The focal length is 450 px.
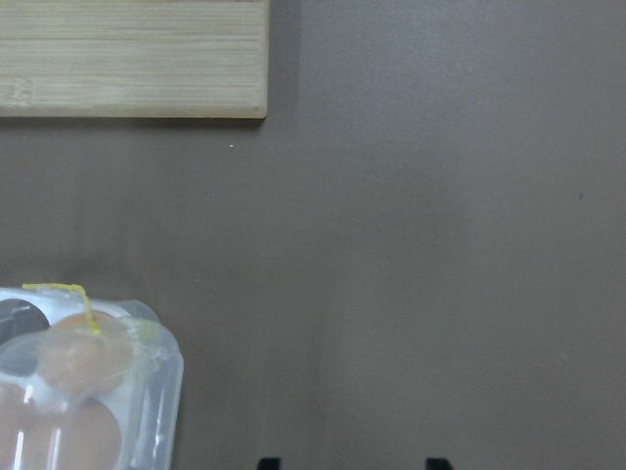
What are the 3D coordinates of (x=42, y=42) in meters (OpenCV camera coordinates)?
(-0.162, -0.114, 0.268)

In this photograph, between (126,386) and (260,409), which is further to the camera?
(260,409)

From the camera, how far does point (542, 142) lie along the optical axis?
272mm

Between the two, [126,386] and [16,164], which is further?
[16,164]

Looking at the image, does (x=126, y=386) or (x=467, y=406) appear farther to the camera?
(x=467, y=406)

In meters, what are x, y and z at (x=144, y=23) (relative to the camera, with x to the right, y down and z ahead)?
(-0.100, -0.123, 0.266)

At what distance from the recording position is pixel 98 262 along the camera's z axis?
279 mm

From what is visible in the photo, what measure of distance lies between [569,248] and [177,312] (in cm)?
23.9

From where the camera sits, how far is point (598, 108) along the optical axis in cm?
27.2

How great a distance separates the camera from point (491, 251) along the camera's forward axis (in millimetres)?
272

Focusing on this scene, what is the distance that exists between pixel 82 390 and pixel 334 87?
0.711 ft

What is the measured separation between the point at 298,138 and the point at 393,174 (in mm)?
62

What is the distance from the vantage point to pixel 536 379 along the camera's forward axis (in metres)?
0.27

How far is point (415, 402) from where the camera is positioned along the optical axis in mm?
270

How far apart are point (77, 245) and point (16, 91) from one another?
0.320 ft

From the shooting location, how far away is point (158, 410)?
0.26m

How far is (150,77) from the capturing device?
0.27 meters

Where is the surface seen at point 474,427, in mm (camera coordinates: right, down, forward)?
(95, 115, 268)

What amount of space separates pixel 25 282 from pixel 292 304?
16.7 cm

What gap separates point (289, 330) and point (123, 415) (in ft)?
0.33

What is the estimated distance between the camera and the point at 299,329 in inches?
10.79
